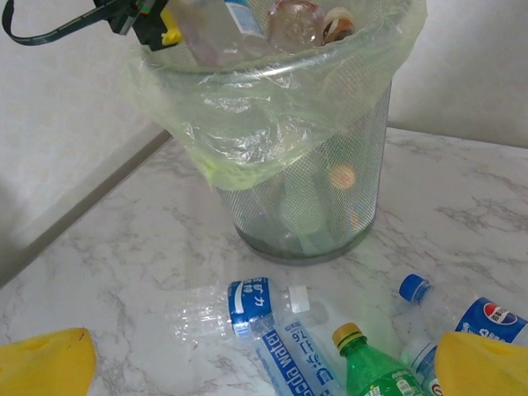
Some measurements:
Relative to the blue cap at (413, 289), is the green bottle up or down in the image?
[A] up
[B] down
[B]
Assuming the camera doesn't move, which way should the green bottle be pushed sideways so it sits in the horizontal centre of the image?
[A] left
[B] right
[A]
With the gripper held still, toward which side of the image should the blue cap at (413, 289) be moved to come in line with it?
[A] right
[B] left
[B]
